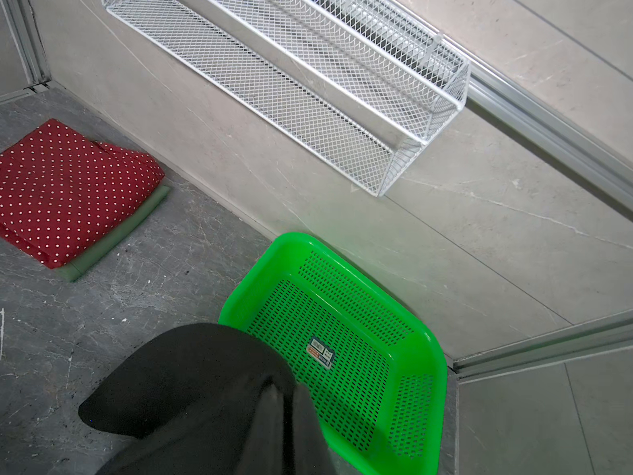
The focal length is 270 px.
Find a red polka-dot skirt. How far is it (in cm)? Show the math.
Position in the image: (53, 192)
Opposite edges: (21, 140), (97, 240)
Span in pixels = √((97 − 21)² + (240 − 140)²) = 126 px
Real span ≈ 19.5 cm
Distance from the camera = focal length × real span ÷ span in pixels = 270 × 19.5 ÷ 126 = 41.8 cm
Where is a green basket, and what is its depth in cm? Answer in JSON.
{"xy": [359, 349], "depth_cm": 53.1}
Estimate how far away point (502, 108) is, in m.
0.31
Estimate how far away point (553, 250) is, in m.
0.39
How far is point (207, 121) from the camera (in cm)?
52.0
